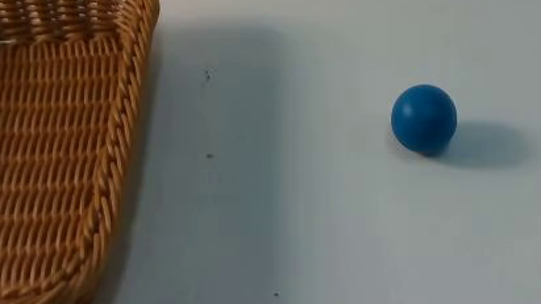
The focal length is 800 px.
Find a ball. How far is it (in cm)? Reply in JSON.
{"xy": [424, 116], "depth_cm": 49.7}
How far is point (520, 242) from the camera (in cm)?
47.7
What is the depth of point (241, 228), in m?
0.491
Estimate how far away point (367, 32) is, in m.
0.610
